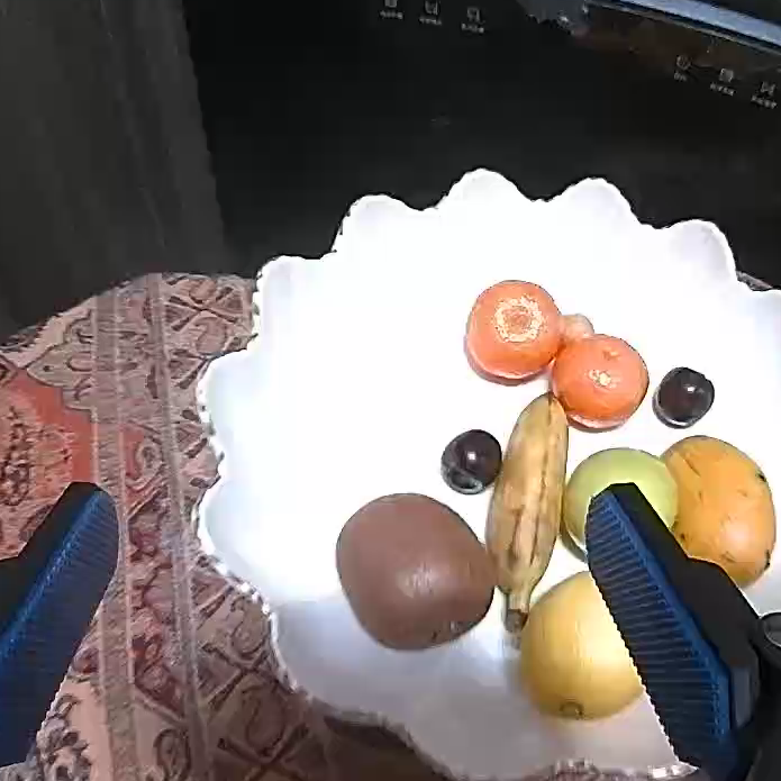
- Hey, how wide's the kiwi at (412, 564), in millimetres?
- 53 millimetres, roughly.
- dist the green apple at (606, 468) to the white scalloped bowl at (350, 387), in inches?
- About 4.9 inches, straight-line.
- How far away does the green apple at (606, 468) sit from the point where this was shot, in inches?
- It's roughly 10.2 inches from the lens.
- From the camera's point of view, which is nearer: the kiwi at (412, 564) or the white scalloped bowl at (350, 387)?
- That's the kiwi.
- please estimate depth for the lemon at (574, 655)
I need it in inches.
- Somewhere near 7.9 inches.
